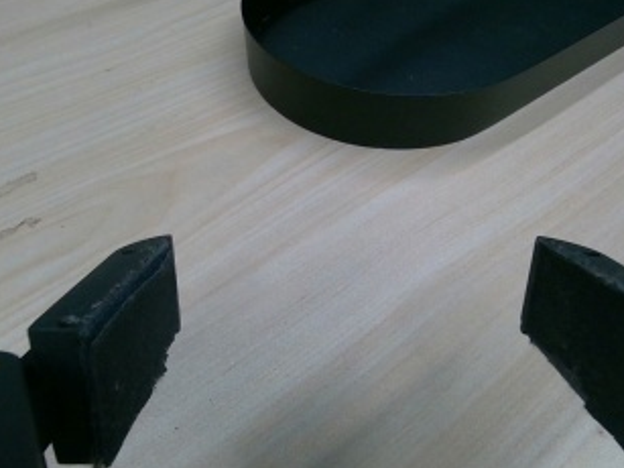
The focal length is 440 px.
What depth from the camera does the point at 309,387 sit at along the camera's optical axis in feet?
0.478

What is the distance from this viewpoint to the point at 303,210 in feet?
0.617

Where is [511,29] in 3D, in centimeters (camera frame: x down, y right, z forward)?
(-12.3, 12.0, 26.2)

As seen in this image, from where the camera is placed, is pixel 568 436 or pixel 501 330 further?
pixel 501 330

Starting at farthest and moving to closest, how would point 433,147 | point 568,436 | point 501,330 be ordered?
point 433,147 → point 501,330 → point 568,436

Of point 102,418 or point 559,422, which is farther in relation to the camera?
point 559,422

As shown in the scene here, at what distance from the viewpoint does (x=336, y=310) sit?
161 millimetres

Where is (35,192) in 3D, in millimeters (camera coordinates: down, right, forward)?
(-18, -123, 195)

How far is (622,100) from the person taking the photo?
228 mm

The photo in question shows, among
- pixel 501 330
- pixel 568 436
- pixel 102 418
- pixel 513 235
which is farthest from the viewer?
pixel 513 235

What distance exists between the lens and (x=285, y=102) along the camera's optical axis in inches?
8.43

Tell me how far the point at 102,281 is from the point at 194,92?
7.11 inches

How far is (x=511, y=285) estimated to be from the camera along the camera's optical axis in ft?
0.547

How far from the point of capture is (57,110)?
0.741 ft

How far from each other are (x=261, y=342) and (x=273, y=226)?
0.164 ft

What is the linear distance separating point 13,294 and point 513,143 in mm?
224

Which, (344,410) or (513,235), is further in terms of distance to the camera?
(513,235)

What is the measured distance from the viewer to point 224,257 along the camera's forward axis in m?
0.175

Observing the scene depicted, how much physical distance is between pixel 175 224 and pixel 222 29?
147 mm

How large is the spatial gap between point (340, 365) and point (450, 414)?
38 millimetres

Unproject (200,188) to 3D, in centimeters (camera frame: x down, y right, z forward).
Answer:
(-2.0, -4.9, 19.5)

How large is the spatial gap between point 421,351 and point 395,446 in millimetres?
33

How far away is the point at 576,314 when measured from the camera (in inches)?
3.30
